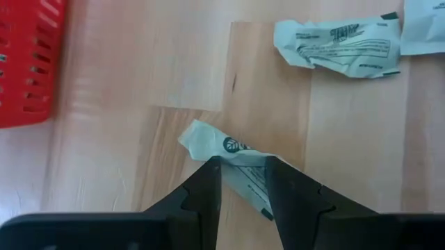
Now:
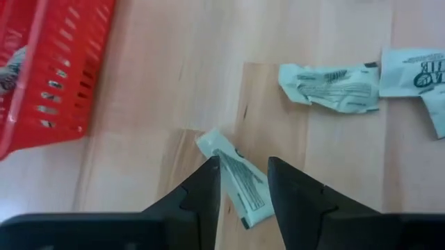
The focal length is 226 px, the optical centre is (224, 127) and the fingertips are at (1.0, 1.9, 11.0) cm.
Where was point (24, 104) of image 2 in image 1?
out of view
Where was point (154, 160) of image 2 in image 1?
[131, 144]
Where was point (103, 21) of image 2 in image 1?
out of view
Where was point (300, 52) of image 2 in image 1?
[300, 5]
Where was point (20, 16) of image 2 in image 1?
out of view
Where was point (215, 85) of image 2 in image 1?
[197, 51]
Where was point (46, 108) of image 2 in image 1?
out of view
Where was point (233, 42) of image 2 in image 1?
out of view
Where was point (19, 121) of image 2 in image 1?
out of view
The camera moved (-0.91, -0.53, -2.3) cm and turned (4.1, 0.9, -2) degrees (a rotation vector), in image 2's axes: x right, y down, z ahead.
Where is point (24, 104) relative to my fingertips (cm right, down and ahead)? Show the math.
Match in image 1: out of view, so can't triangulate
Depth ~ 10.0 cm
Right of the camera = (x - centre x) * depth / focal length = (24 - 224) * 10.0 / 226 = -8.8 cm
Down from the camera = (y - centre y) * depth / focal length = (104 - 127) * 10.0 / 226 = -1.0 cm
Offset = (right, down, depth) - fingertips = (-8.8, -1.0, 10.0) - (1.0, 1.9, 11.0) = (-9.8, -2.9, -1.0) cm
Between the fingers? no
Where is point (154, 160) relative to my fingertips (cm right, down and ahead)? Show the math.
Match in image 1: (131, 144)
Lens distortion: small
Corrected for the turn = (131, 144) rotated by (-4.1, -0.9, 2) degrees = (125, 157)
Parallax in x = 125 - 154 = -29 px
Pixels from centre = 125 - 224 = -99 px
Depth = (focal length * move right - pixels from centre * move ahead) / parallax = (226 * (-0.91) - (-99) * (-2.3)) / (-29) = (-205.66 - 227.7) / (-29) = -433.36 / (-29) = 14.9 cm
Right of the camera = (x - centre x) * depth / focal length = (154 - 224) * 14.9 / 226 = -4.6 cm
Down from the camera = (y - centre y) * depth / focal length = (160 - 127) * 14.9 / 226 = 2.2 cm
Offset = (right, down, depth) - fingertips = (-4.6, 2.2, 14.9) - (1.0, 1.9, 11.0) = (-5.6, 0.3, 3.9) cm
Between the fingers? no
